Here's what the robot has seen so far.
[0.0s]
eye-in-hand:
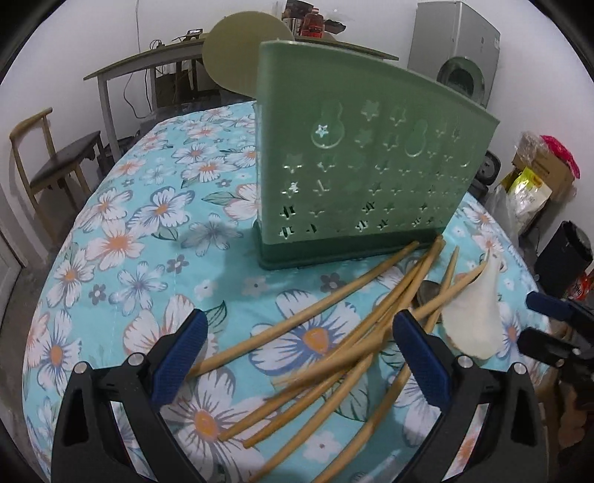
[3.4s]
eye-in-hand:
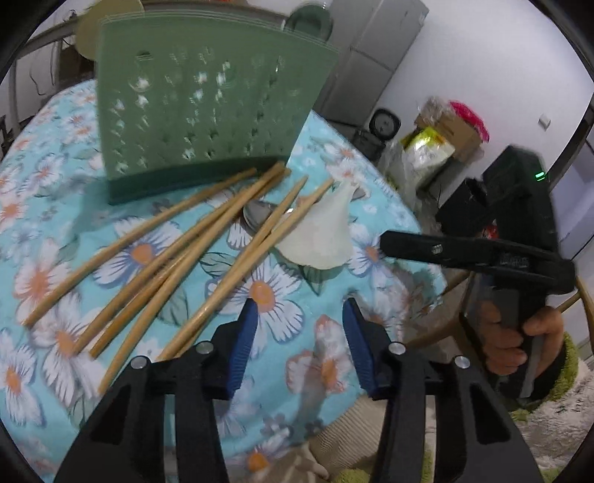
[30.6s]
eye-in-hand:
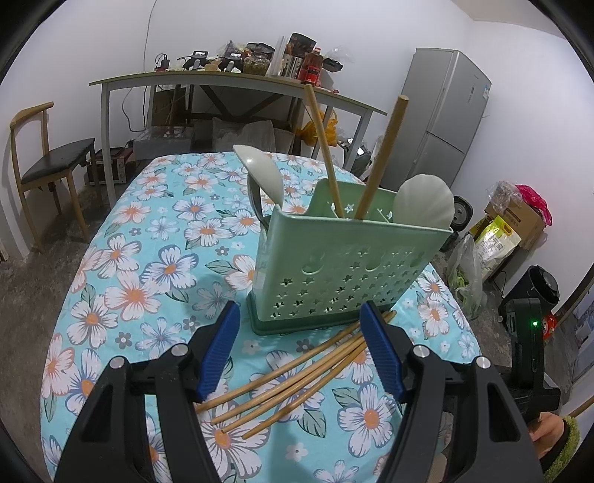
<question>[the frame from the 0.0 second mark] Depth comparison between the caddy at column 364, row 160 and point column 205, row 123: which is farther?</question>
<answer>Point column 205, row 123.</answer>
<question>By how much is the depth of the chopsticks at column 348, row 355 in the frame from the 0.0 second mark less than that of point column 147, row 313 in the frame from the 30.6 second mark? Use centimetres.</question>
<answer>7.5 cm.</answer>
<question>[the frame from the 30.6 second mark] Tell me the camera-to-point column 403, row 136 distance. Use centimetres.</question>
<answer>177.5 cm.</answer>
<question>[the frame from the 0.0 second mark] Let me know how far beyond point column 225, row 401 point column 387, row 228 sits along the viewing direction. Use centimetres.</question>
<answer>7.1 cm.</answer>
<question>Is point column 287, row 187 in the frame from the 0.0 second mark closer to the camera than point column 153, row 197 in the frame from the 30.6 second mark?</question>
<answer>Yes.</answer>
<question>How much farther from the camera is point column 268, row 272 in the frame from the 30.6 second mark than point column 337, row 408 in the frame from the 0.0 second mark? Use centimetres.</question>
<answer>6.7 cm.</answer>
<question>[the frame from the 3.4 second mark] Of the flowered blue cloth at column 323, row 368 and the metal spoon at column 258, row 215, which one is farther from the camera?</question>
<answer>The metal spoon.</answer>
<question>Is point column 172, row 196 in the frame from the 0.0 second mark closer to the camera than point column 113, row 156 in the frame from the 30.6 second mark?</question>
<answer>Yes.</answer>
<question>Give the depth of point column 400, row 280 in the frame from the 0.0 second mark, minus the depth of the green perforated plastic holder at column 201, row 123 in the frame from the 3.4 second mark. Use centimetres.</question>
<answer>2.6 cm.</answer>
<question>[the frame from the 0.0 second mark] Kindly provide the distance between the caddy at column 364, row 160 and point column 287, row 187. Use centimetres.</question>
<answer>4.6 cm.</answer>
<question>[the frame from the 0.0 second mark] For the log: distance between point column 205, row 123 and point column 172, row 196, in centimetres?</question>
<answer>26.3 cm.</answer>
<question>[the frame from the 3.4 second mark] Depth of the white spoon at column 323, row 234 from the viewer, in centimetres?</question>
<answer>19.1 cm.</answer>
